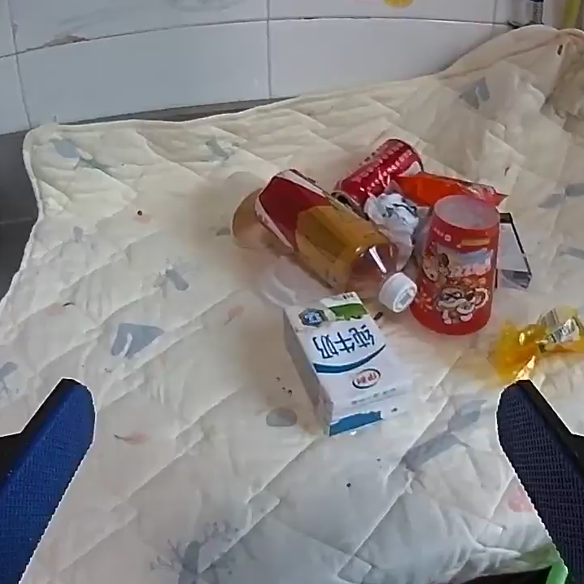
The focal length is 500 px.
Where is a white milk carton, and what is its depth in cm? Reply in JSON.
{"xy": [357, 384], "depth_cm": 33.6}
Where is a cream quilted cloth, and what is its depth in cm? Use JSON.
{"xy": [212, 534], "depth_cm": 28.1}
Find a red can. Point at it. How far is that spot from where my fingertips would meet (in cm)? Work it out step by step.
Where the fingertips would meet: at (295, 374), depth ≈ 13.1 cm
Red can: at (456, 263), depth ≈ 38.5 cm
Ahead = object depth − fingertip depth = 38.5 − 13.1 = 25.4 cm
Right of the fingertips ≈ 12.7 cm
Down from the fingertips ≈ -1.9 cm
Distance = √(ahead² + right² + down²) = √(25.4² + 12.7² + (-1.9)²) = 28.5 cm
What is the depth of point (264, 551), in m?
0.274
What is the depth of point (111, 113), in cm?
60.4
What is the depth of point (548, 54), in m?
0.528
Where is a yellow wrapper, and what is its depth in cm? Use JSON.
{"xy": [560, 333], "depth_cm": 35.3}
